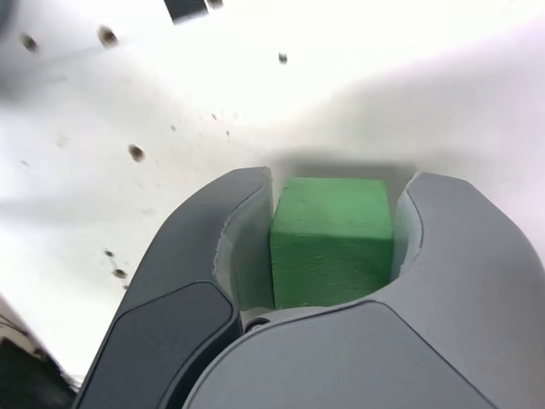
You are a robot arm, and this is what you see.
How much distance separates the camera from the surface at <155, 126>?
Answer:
About 206 millimetres.
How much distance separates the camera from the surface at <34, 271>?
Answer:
About 309 millimetres.
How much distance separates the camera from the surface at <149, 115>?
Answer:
About 203 millimetres.
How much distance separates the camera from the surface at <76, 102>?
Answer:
About 209 millimetres.
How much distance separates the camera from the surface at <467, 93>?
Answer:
About 162 millimetres.
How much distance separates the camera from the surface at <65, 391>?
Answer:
About 1177 millimetres.
